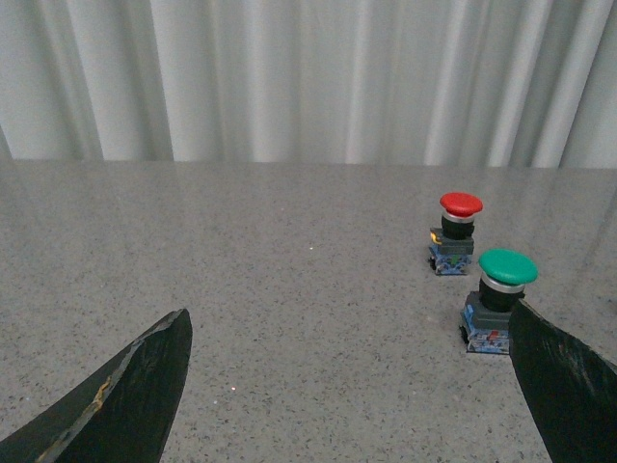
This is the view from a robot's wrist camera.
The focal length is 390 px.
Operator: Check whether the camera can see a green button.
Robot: Yes.
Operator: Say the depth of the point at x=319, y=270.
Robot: ~39 centimeters.
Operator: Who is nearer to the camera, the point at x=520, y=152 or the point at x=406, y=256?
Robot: The point at x=406, y=256.
